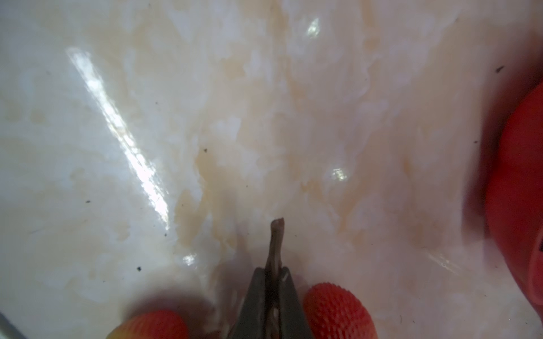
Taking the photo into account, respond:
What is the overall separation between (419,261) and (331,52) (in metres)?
0.174

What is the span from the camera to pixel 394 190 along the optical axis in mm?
136

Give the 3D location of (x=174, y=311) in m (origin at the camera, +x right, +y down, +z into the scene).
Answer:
(-0.055, 0.076, 0.109)

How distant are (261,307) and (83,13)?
0.121m

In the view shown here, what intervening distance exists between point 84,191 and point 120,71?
0.168 feet

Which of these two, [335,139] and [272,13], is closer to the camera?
[272,13]

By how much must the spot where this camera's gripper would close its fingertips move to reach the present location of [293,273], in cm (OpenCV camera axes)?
(1.7, 1.4, 3.3)

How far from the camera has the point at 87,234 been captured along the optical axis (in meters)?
0.088

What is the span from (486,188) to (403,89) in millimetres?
130

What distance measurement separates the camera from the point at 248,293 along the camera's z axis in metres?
0.075

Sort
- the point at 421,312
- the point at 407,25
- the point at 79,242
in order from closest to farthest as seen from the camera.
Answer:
1. the point at 79,242
2. the point at 407,25
3. the point at 421,312

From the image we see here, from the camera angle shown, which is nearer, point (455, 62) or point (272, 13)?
point (272, 13)

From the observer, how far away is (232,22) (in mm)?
85

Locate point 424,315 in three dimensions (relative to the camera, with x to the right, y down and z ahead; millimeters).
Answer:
(150, 133, 184)

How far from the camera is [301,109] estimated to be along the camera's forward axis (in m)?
0.103

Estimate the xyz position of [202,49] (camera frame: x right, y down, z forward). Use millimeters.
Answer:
(-30, -50, 84)

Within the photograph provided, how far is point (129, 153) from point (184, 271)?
2.56 inches

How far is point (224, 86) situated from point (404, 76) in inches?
4.26

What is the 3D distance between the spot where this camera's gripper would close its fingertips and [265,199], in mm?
37

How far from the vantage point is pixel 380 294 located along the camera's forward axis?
15.8 cm

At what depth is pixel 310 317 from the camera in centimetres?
10.5

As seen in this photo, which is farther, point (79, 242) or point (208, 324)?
point (208, 324)

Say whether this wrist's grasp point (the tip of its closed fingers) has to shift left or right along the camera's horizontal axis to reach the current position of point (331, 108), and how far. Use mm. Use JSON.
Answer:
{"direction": "right", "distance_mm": 36}

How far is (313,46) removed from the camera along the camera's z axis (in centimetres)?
9.7

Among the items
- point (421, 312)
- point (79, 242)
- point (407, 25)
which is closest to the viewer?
point (79, 242)

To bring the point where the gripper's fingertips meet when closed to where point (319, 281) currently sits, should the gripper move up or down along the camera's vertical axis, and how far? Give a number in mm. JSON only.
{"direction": "down", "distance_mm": 24}

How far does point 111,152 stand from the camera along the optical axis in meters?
0.083
